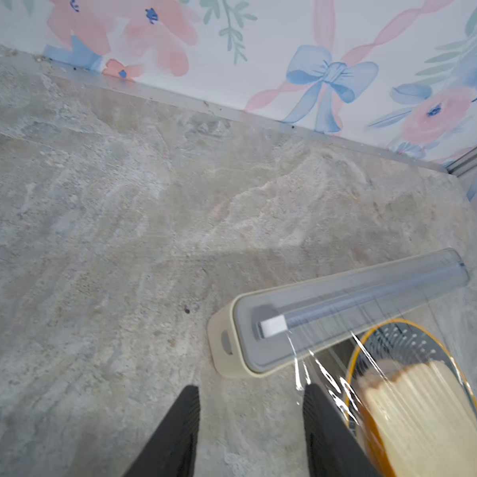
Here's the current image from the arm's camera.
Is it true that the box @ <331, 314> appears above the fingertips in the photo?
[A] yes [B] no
A
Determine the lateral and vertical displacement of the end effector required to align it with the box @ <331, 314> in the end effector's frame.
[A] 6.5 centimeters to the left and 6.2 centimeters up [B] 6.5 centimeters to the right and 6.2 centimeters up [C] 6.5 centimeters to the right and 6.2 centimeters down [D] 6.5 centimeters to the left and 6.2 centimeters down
C
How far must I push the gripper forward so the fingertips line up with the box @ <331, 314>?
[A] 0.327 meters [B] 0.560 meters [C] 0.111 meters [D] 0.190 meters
C
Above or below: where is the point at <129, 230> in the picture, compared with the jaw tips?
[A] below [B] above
B
